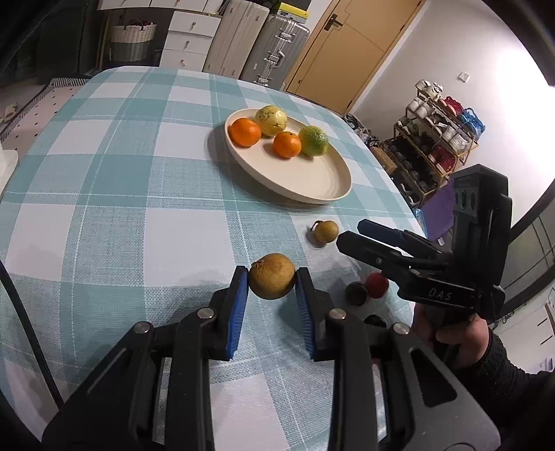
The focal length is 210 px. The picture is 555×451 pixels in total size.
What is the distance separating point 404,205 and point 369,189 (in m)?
0.124

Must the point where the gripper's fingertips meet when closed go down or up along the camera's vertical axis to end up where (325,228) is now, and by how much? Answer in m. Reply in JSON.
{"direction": "up", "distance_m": 0.024}

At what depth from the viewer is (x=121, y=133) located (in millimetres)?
203

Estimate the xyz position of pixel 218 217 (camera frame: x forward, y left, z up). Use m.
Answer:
(0.197, 0.051, 0.000)

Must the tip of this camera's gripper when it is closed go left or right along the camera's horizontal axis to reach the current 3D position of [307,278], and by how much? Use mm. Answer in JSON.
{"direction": "right", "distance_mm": 19}

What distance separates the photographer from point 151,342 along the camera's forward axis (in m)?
0.061

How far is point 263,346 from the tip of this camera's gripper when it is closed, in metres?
0.066

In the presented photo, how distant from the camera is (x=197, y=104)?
306 mm

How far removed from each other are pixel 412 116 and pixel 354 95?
94.9 cm

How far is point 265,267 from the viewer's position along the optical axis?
0.117 metres

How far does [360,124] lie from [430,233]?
1494 millimetres

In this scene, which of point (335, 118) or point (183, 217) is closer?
point (183, 217)

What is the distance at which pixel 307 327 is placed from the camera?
8.2cm

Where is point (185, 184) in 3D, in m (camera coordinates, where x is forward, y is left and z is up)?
(0.203, 0.088, 0.034)

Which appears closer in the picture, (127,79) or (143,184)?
(143,184)

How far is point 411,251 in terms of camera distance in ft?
0.646

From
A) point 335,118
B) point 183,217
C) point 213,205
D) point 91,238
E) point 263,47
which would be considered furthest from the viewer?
point 263,47

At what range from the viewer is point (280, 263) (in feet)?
0.392

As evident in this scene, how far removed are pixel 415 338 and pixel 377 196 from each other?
1.184 feet

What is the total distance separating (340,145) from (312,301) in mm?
425

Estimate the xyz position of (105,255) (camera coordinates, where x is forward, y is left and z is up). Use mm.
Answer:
(127, 130, -30)

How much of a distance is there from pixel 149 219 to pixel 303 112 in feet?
1.457

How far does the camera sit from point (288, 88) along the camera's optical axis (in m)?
2.008

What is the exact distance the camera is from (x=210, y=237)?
18.1 cm

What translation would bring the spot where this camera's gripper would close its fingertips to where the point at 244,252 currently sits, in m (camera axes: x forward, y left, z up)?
(0.056, 0.025, 0.004)

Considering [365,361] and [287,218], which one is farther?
[287,218]

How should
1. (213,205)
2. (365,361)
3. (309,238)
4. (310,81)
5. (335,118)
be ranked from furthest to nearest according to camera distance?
(310,81) → (335,118) → (309,238) → (213,205) → (365,361)
